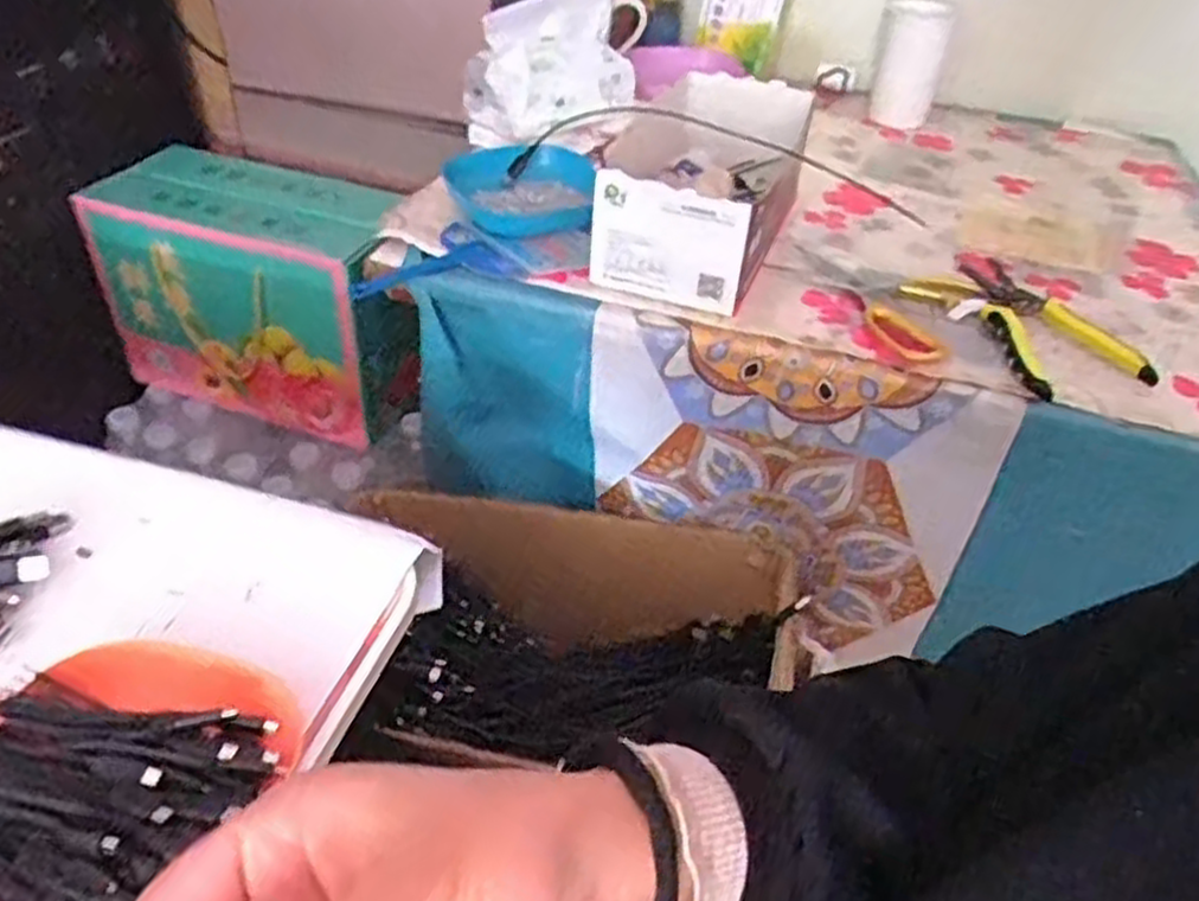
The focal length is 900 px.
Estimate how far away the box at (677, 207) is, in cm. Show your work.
Opposite edges: (724, 75), (668, 304)
Physical size parallel to the image plane: about 20.4 cm
Size in pixels = sqrt((724 - 668)^2 + (304 - 75)^2) = 236 px
Distance = focal length * physical size / size in pixels = 900 * 20.4 / 236 = 77.8 cm
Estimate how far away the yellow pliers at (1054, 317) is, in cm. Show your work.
Opposite edges: (962, 261), (1157, 384)
Physical size parallel to the image plane: about 17.8 cm
Size in pixels = sqrt((1157 - 962)^2 + (384 - 261)^2) = 231 px
Distance = focal length * physical size / size in pixels = 900 * 17.8 / 231 = 69.4 cm
